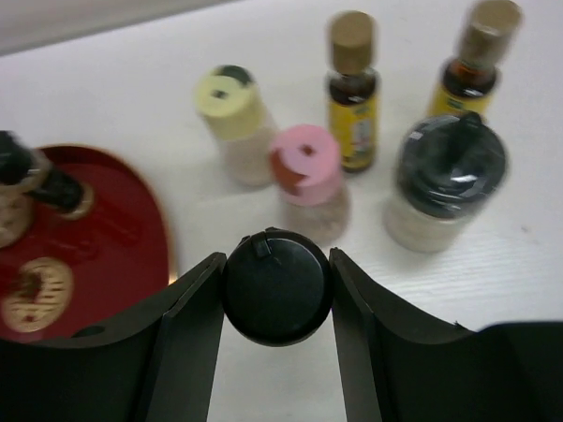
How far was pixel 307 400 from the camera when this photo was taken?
28.3cm

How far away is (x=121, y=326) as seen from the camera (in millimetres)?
78

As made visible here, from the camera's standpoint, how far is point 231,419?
288 mm

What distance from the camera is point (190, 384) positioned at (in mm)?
94

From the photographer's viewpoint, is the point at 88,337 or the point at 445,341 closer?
the point at 445,341

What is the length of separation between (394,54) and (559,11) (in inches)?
6.75

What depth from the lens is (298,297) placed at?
0.128 metres

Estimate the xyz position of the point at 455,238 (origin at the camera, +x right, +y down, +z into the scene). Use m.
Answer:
(0.138, 0.022, 0.288)

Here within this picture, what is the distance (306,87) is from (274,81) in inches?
1.45

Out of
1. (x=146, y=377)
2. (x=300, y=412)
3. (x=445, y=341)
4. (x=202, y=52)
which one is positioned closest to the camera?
(x=445, y=341)

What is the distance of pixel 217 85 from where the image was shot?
0.273 meters

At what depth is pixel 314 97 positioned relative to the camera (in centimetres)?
38.4

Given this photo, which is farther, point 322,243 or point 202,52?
point 202,52

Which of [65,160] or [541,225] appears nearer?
[541,225]

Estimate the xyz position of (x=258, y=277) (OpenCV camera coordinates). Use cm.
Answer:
(-0.8, 2.4, 13.2)

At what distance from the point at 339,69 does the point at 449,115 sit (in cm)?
7.5

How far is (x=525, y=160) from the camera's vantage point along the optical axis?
0.319 m

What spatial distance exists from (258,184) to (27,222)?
0.243 metres

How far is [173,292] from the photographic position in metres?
0.100

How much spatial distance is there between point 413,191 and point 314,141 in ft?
0.230

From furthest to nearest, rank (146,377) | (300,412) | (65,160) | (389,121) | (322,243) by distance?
(65,160)
(389,121)
(322,243)
(300,412)
(146,377)

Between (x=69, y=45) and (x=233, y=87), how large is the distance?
1.139 feet

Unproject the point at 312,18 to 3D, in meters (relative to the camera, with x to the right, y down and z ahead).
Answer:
(0.036, -0.225, 0.426)
